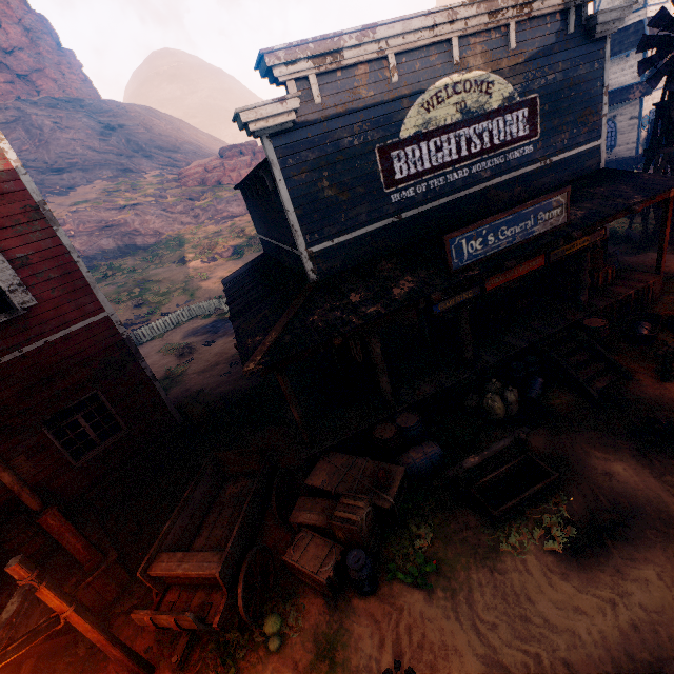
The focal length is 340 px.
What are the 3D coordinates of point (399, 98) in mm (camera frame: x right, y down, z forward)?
(1464, -5571, 7871)

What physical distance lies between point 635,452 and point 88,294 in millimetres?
13042

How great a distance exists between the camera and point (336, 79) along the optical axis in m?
7.30

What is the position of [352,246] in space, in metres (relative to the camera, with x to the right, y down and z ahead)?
(0.39, -2.31, 8.66)

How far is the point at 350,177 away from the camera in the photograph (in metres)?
8.07

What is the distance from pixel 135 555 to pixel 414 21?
13564mm

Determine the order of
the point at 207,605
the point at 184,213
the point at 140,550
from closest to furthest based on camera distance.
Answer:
the point at 207,605 → the point at 140,550 → the point at 184,213

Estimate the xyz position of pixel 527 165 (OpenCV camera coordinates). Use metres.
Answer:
(5.44, -4.90, 9.65)

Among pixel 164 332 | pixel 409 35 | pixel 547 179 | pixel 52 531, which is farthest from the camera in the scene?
pixel 164 332

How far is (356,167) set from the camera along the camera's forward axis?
806 cm

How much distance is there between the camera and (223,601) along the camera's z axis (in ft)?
18.1

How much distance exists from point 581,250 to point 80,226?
48.8 meters

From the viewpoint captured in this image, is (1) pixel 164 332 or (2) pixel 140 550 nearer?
(2) pixel 140 550

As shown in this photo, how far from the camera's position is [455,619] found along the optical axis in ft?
17.3

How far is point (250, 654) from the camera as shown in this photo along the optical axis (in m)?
5.66

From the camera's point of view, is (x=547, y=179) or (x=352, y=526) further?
(x=547, y=179)

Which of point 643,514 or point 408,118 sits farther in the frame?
point 408,118

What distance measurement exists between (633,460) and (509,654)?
4411 mm

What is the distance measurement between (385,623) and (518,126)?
11.8 meters

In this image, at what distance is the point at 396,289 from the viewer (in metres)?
7.57

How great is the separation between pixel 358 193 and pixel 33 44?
3526 inches

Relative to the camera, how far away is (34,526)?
24.0 ft

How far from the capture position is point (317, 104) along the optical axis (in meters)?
7.33
